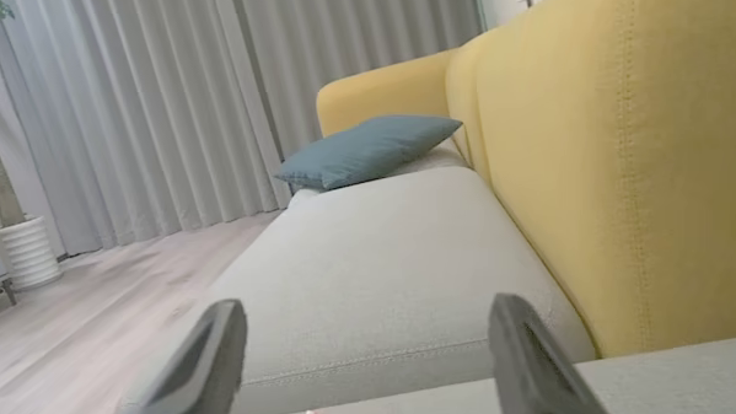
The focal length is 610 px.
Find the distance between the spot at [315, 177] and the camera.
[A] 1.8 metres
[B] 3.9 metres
A

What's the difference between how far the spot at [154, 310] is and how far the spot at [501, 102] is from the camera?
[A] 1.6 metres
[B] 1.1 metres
B

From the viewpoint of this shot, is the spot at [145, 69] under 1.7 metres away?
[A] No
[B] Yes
A

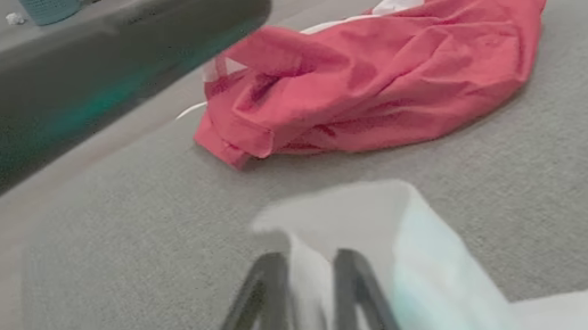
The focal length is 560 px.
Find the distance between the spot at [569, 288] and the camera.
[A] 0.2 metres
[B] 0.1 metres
A

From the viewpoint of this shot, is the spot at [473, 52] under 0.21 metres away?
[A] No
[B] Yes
A

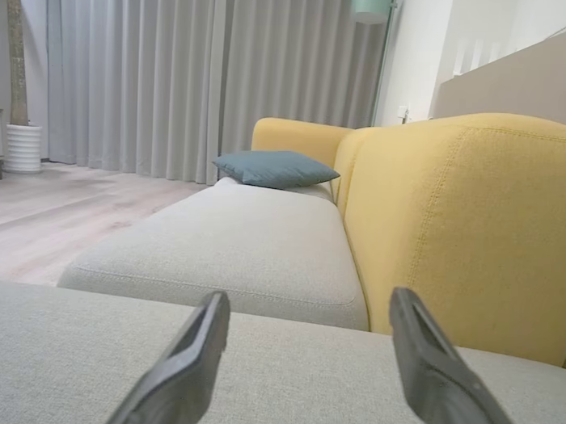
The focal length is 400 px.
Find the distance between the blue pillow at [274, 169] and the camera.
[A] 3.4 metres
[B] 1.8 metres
B

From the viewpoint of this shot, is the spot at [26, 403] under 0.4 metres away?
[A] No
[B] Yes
B

